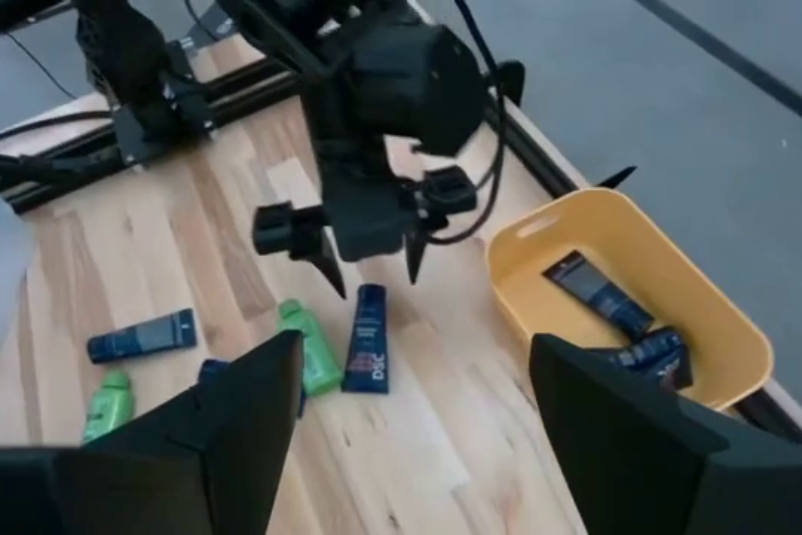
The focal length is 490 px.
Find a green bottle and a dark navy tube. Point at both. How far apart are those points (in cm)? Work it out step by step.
Green bottle: pixel (323, 376), depth ≈ 44.0 cm
Dark navy tube: pixel (366, 370), depth ≈ 45.3 cm
Difference in the image plane ≈ 3.9 cm
Depth difference = 45.3 - 44.0 = 1.3 cm
Total distance = √(difference in the image plane² + depth difference²) = √(3.9² + 1.3²) = 4.1 cm
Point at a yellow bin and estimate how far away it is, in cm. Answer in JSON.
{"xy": [594, 222], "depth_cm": 46.2}
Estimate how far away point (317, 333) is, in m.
0.465
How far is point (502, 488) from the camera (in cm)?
40.3
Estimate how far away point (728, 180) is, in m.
1.544
